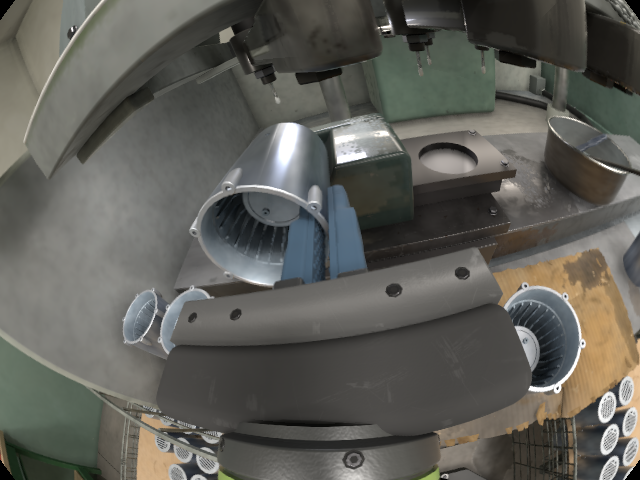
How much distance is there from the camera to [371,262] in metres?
0.266

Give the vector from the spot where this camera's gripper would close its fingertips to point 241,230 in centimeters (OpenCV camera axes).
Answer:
(-6.5, 1.8, 2.4)

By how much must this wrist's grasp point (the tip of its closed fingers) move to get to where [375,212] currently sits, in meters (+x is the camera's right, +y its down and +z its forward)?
(0.057, -0.005, 0.100)

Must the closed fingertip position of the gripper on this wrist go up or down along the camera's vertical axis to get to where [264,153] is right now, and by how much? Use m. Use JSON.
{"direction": "up", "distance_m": 0.029}

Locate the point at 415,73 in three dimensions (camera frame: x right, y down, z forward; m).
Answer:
(0.275, -0.479, 0.515)

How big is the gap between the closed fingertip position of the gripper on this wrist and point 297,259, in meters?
0.063

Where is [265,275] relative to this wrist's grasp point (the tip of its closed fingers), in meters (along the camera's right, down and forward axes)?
(-0.044, 0.052, 0.017)

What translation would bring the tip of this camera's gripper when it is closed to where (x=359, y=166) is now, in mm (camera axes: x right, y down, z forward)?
(33, -43, 57)

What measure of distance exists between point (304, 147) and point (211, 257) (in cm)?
10.0

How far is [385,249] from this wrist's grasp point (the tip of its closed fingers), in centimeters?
12.6

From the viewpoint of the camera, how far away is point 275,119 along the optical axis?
92.1 centimetres

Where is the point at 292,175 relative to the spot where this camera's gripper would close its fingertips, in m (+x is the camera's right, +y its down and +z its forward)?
(-0.019, -0.009, -0.030)

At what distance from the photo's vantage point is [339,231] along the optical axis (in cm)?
10.8

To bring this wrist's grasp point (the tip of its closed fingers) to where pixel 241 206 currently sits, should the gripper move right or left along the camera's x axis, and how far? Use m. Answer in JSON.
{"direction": "left", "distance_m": 0.069}

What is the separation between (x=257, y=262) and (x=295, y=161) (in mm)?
83

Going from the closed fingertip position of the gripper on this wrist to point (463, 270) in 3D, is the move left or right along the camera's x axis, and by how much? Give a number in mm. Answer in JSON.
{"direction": "right", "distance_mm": 37}

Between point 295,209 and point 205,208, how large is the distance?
0.245ft

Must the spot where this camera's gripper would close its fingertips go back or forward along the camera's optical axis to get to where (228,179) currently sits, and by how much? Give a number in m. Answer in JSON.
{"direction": "back", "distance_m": 0.047}

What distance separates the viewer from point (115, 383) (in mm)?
208

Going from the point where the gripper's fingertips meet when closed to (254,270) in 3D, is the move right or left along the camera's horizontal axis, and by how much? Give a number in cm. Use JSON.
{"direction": "left", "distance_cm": 5.3}
